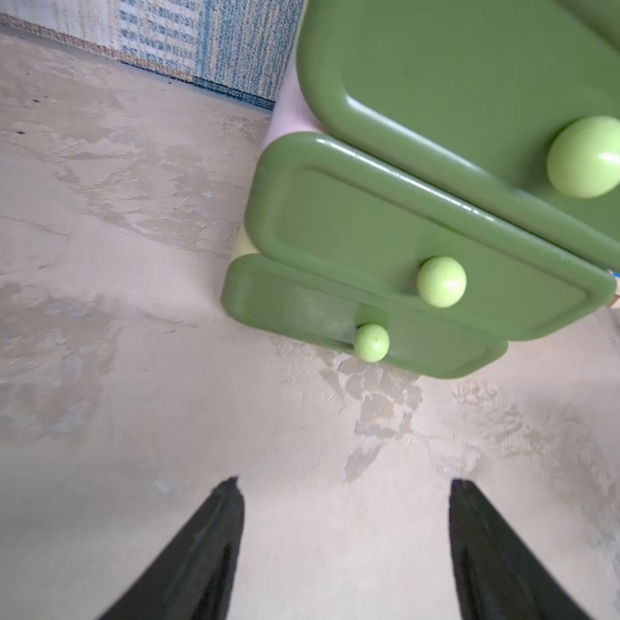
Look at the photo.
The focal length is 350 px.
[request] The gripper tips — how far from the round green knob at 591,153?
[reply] Distance is 11.9 centimetres.
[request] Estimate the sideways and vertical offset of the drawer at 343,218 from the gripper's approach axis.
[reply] You'd move 0.3 centimetres left and 5.2 centimetres up.
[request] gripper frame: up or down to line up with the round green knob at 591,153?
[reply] Shift up.
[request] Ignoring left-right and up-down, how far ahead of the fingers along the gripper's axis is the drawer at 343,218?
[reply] The drawer at 343,218: 8.0 centimetres.
